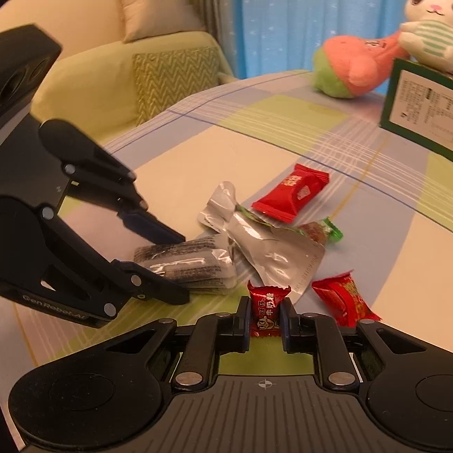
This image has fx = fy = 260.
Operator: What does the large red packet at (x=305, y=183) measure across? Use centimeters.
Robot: 3.0 cm
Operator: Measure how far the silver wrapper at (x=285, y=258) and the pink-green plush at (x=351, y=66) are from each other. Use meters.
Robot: 0.397 m
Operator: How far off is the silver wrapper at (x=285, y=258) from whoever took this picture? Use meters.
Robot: 0.183 m
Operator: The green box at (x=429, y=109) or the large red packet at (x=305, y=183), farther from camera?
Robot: the green box
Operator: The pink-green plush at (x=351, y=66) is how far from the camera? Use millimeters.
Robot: 370 mm
